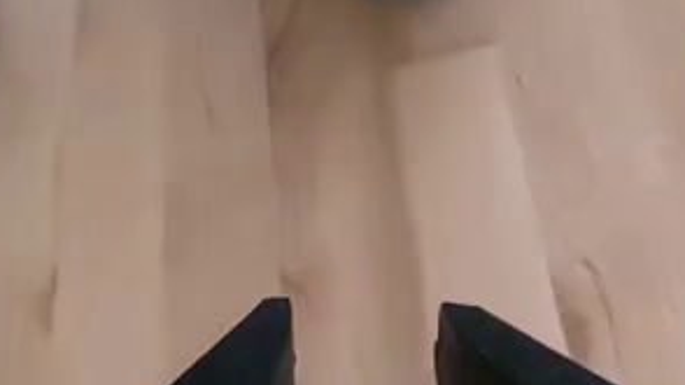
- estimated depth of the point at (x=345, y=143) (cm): 29.1
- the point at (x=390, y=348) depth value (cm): 25.2
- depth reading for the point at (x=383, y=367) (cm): 25.0
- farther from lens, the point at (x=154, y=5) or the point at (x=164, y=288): point at (x=154, y=5)
